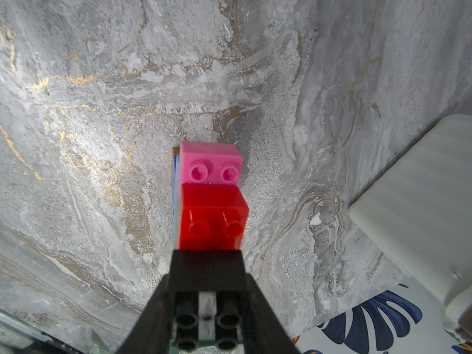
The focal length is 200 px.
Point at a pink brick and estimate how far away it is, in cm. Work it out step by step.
Pixel: (210, 162)
Opposite edges: (179, 162), (241, 165)
Apparent size = √((241 − 179)² + (165 − 162)²) = 62 px
True size ≈ 3.4 cm
Distance = focal length × true size / apparent size = 200 × 3.4 / 62 = 11.0 cm
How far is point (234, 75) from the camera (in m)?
0.178
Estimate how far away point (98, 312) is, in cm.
27.1
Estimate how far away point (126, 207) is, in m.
0.211
